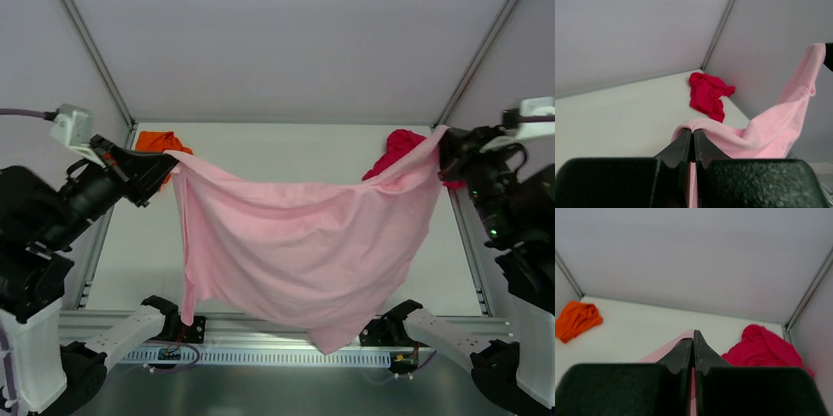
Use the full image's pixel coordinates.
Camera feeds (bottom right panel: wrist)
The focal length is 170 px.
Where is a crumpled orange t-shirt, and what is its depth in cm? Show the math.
Pixel: (576, 320)
Opposite edges: (566, 305), (582, 333)
Size in pixels = √((582 - 566)² + (333 - 305)²) = 32 px
Physical size ≈ 16.0 cm
Distance = focal length × physical size / size in pixels = 170 × 16.0 / 32 = 85.0 cm
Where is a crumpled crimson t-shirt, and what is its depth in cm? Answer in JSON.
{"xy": [763, 346], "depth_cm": 67.5}
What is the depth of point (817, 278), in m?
0.638
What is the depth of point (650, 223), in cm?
63.4
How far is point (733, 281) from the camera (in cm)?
74.0
